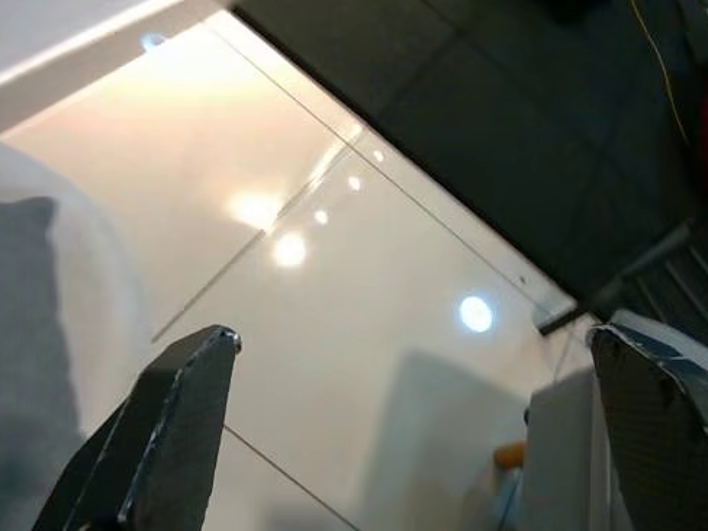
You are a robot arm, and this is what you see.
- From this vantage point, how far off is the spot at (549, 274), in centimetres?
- 123.3 centimetres
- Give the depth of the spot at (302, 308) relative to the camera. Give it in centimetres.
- 88.9 centimetres
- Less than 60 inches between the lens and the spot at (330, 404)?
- yes
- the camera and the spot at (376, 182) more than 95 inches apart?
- no
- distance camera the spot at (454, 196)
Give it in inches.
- 48.7 inches
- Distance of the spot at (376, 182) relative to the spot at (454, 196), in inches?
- 8.0 inches
